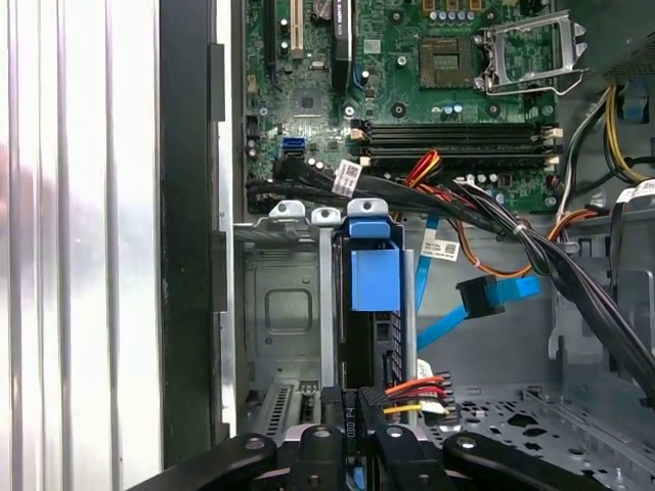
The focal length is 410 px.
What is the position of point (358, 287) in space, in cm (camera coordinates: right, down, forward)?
(1.4, 1.6, 17.3)

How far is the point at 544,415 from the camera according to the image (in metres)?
0.287

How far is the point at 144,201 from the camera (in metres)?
0.333

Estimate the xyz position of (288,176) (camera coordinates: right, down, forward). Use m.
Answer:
(-0.025, -0.050, 0.274)

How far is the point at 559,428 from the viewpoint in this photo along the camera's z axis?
26.5 cm

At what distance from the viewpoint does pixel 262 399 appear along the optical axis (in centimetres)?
31.9

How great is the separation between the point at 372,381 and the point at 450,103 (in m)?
0.237

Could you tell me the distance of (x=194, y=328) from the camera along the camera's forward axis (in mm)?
156

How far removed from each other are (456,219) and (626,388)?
0.151 metres

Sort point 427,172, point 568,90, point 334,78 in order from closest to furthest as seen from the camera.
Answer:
point 427,172
point 334,78
point 568,90

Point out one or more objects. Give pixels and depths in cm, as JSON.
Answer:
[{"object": "disk", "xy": [369, 281], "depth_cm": 17.4}]

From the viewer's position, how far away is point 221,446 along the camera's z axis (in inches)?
4.08

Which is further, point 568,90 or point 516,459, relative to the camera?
point 568,90

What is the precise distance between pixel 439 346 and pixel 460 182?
0.439 ft

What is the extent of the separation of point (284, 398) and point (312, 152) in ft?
0.602

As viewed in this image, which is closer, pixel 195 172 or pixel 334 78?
pixel 195 172

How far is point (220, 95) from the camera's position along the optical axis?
16.3 centimetres

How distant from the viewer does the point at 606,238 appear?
0.855 ft
